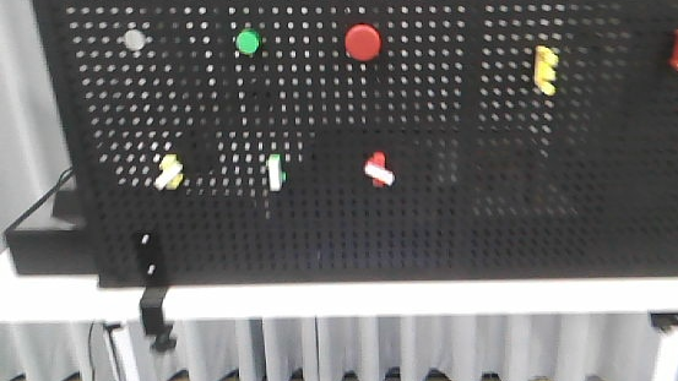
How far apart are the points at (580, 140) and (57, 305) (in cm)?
71.7
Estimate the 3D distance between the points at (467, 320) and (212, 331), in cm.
73.6
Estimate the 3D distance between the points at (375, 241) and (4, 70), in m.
1.19
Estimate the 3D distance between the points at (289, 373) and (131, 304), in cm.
102.8
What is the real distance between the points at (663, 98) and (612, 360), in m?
1.24
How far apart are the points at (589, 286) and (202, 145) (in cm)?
54.4
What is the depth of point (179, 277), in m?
0.82
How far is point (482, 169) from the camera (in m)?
0.76
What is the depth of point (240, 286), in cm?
82.5
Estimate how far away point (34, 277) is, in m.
0.84
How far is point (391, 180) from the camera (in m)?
0.76
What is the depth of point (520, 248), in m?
0.81
